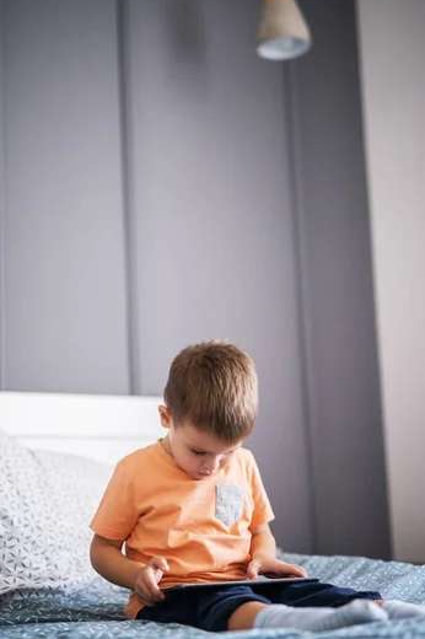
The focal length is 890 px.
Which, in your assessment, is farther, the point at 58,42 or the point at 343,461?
the point at 343,461

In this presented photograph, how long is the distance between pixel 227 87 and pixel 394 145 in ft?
2.22

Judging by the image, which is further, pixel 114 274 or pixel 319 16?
pixel 319 16

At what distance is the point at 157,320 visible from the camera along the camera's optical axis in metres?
3.07

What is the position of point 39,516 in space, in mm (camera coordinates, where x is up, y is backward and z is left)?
(-431, -1944, 377)

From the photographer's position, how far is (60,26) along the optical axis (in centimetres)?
293

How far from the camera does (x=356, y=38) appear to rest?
3.58m

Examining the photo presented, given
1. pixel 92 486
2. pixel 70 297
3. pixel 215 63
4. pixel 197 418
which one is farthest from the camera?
pixel 215 63

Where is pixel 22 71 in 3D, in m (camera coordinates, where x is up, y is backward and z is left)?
(0.77, -2.80, 0.59)

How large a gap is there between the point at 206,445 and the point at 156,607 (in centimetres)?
29

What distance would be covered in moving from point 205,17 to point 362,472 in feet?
5.97

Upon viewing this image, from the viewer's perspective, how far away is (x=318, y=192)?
358 cm

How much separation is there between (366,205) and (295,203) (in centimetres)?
28

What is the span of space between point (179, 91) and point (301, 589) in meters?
2.20

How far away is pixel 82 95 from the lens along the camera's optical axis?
9.69 ft

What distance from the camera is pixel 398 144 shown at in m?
3.43

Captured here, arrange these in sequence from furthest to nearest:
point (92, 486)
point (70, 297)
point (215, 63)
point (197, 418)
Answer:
point (215, 63)
point (70, 297)
point (92, 486)
point (197, 418)

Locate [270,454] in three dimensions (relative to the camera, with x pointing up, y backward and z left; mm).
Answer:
(-504, -3344, -219)

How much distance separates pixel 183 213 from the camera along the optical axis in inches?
126

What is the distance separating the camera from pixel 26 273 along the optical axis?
273cm

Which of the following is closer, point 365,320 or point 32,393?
point 32,393

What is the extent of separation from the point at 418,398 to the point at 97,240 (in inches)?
51.8

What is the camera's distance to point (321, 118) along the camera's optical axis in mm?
3596
